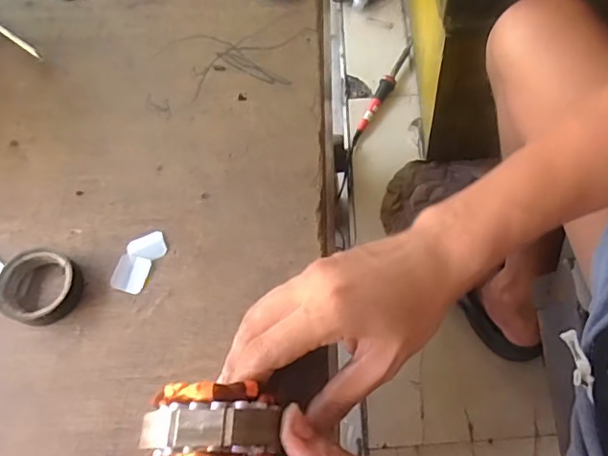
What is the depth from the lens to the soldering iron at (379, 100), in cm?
98.8
